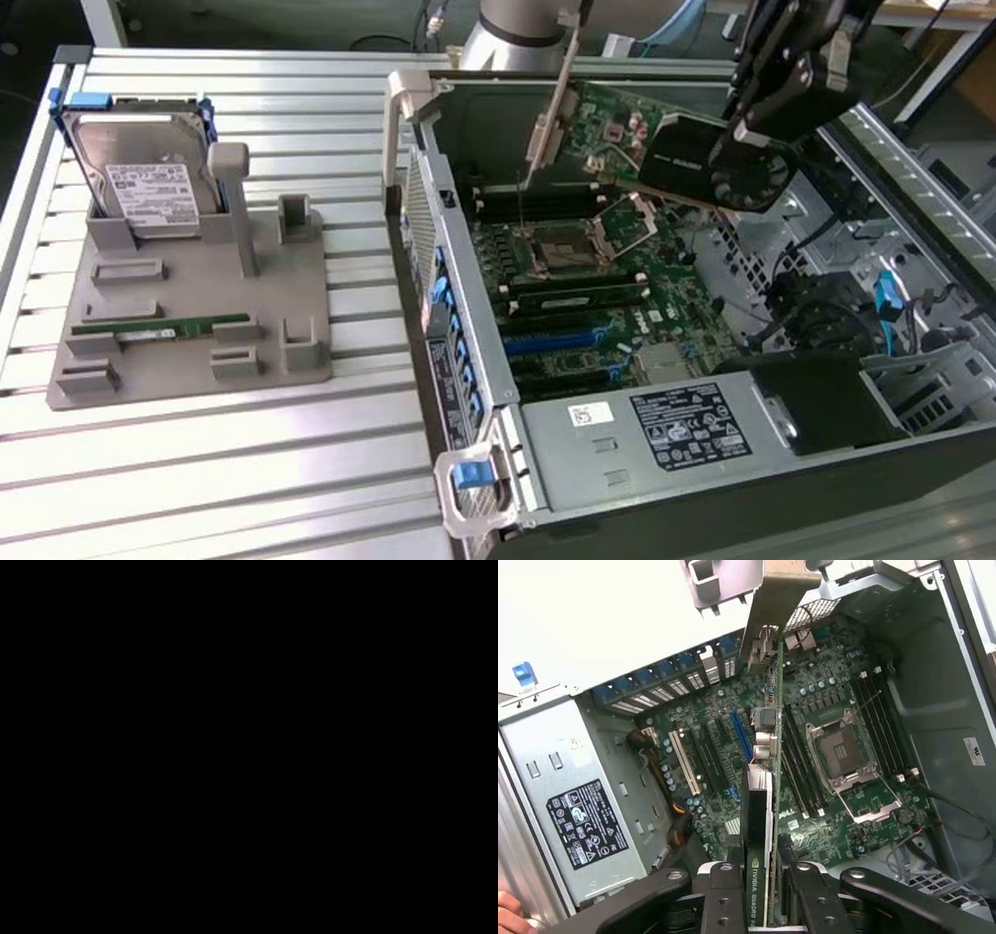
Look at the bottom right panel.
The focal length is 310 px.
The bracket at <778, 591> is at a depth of 11.1 centimetres.
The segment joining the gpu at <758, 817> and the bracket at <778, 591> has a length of 9.1 centimetres.
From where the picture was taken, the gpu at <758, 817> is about 13.4 centimetres away.
